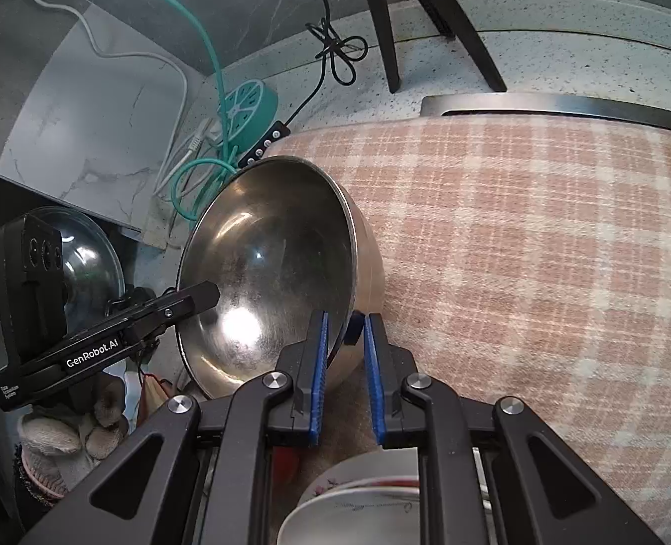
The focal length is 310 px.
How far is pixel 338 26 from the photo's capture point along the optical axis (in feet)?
0.910

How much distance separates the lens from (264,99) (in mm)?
344

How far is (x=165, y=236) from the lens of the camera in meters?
0.442

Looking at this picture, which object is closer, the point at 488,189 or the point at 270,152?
the point at 488,189

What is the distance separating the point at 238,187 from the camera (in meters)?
0.187

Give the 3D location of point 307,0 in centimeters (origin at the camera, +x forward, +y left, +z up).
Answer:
(24.8, 3.5, 30.9)

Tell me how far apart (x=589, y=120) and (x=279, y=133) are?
0.975 feet

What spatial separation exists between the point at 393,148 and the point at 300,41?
23.7cm

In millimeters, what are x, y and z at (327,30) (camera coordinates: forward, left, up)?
(205, 8, 209)

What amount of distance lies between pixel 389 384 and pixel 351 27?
14.54 inches

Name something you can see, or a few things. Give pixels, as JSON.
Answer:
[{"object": "white bowl", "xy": [345, 516]}]

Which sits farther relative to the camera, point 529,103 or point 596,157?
point 529,103

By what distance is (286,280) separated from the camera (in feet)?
0.622

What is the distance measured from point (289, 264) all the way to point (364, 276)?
77mm

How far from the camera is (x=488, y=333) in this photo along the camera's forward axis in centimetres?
15.8

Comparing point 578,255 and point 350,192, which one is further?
point 350,192

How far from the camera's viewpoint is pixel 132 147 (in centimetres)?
37.1

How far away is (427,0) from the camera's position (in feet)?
0.596
